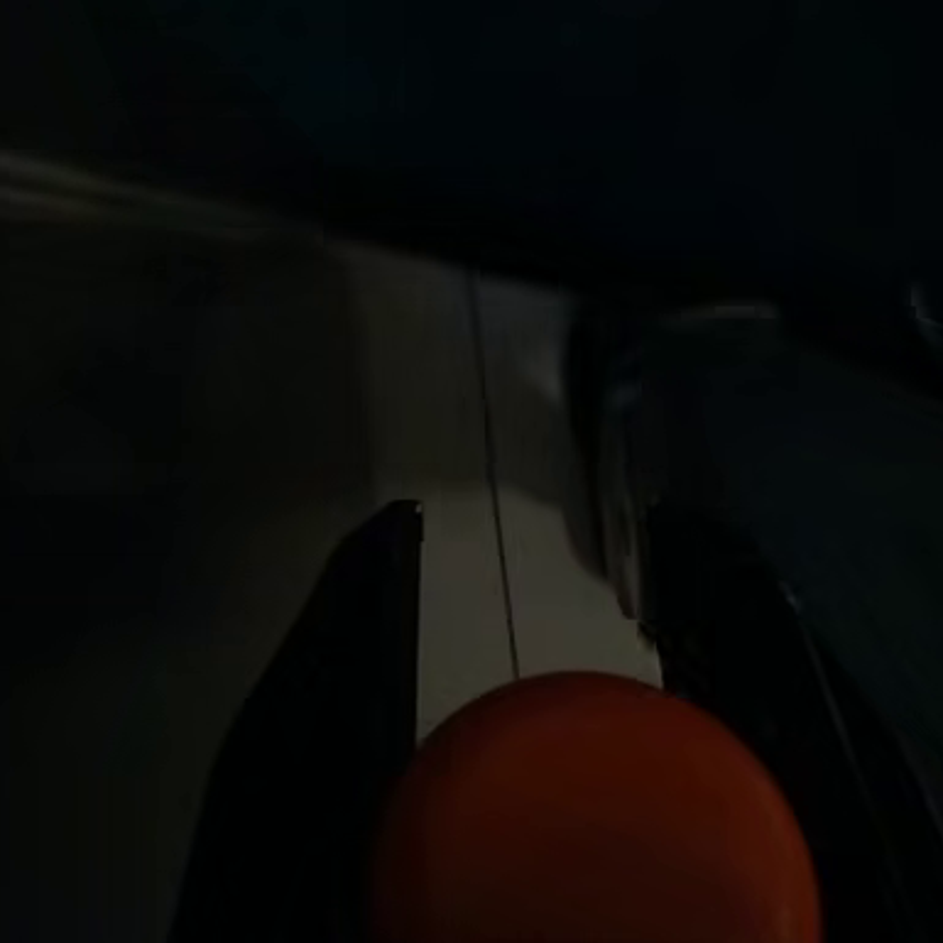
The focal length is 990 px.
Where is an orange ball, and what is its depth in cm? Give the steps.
Pixel: (586, 851)
Edges: (380, 842), (804, 842)
Apparent size = 804 - 380 = 424 px
Physical size: about 2.8 cm
Depth = focal length * physical size / apparent size = 990 * 2.8 / 424 = 6.5 cm
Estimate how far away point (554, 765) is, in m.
0.065
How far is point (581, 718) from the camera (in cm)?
6.8
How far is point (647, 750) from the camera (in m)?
0.065
